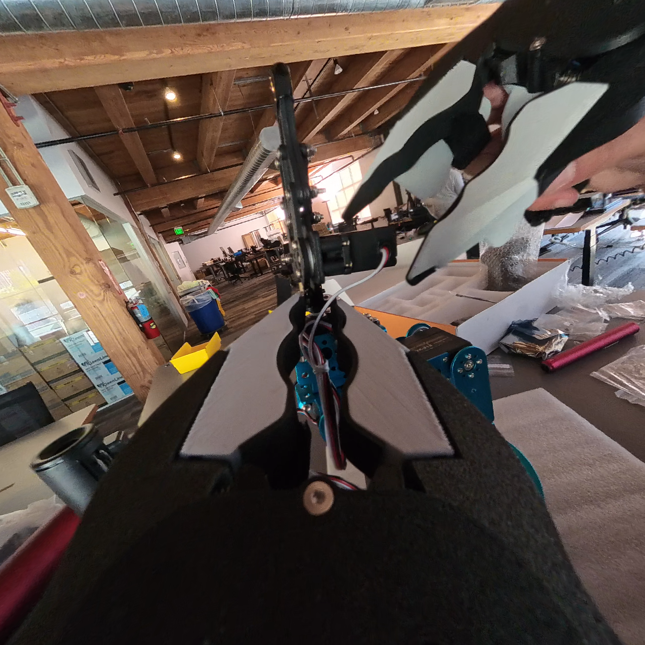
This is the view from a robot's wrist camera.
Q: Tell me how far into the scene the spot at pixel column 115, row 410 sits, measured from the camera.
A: 11.1 feet
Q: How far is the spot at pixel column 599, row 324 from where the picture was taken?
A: 1.5 feet
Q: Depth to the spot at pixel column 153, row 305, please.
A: 13.9 feet
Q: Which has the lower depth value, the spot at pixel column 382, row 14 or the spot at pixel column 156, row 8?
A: the spot at pixel column 156, row 8
